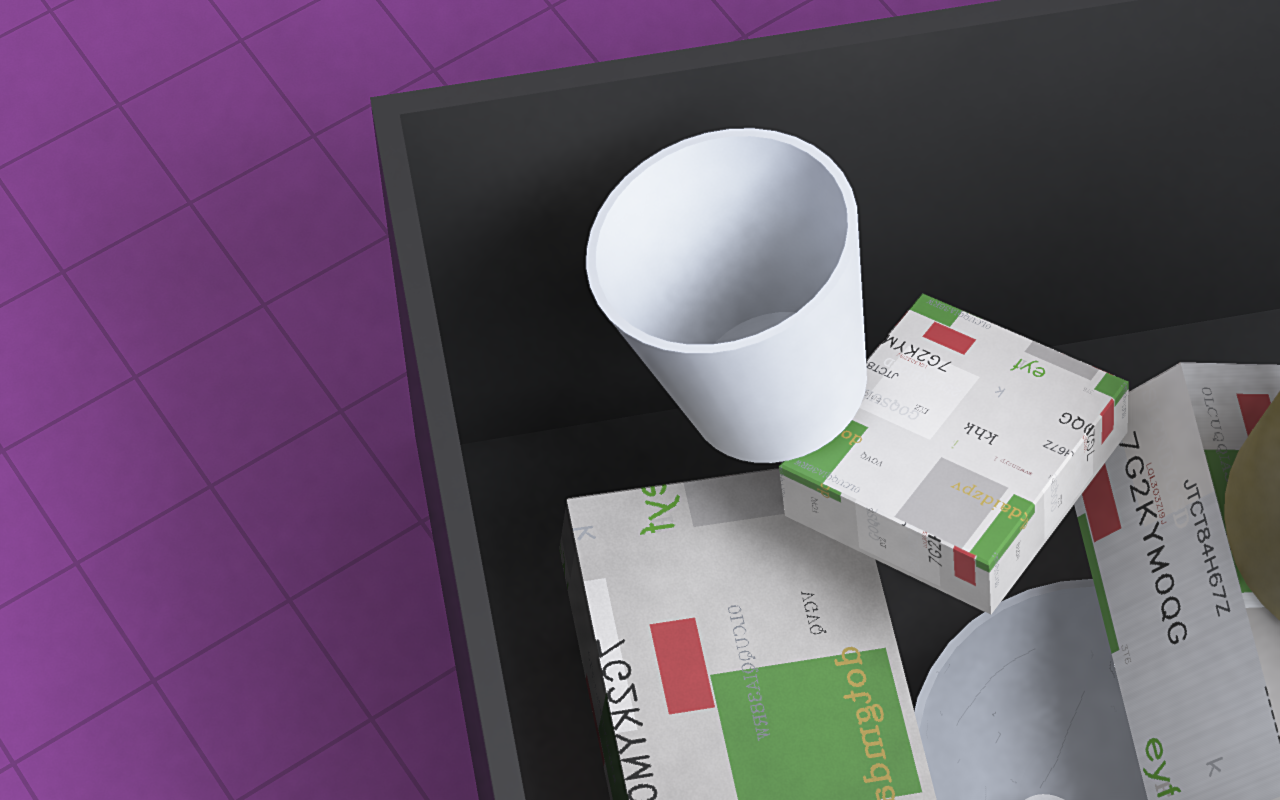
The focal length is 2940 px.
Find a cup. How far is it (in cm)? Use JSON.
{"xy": [735, 276], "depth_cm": 95.0}
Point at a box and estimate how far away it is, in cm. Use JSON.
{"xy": [960, 452], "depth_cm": 92.8}
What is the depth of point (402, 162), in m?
0.906
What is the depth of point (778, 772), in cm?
95.7
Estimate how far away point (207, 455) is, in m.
1.105
